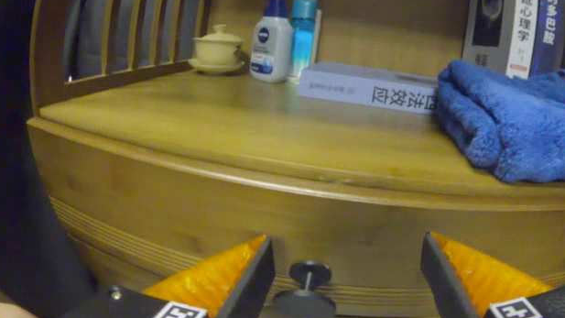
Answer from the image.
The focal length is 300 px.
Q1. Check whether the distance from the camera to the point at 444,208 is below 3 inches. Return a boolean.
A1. False

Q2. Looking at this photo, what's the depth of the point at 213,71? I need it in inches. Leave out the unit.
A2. 16.5

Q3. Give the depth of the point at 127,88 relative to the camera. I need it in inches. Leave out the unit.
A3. 12.3

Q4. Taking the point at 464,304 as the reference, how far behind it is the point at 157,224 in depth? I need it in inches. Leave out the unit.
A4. 4.4

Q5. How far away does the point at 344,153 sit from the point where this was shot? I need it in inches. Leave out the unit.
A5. 7.5

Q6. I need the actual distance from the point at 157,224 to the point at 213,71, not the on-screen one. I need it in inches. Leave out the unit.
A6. 12.0

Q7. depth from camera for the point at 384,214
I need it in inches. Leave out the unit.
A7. 6.0

